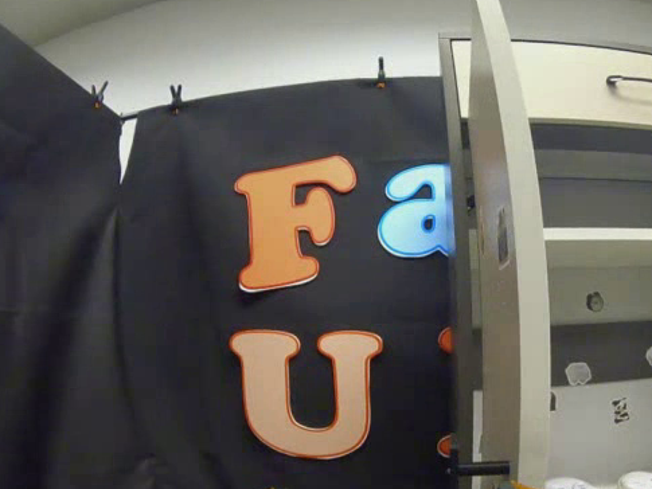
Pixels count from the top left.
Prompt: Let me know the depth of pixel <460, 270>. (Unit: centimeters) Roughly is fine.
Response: 45 centimeters from the camera.

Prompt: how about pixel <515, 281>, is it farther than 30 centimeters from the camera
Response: no

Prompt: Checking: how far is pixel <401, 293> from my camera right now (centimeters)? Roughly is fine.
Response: Looks like 83 centimeters.

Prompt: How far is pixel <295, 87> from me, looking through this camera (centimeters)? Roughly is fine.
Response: It's roughly 112 centimeters from the lens.

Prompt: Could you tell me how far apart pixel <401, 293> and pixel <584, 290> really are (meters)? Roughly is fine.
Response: They're about 0.35 meters apart.

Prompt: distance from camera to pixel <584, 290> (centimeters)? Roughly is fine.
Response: Roughly 66 centimeters.

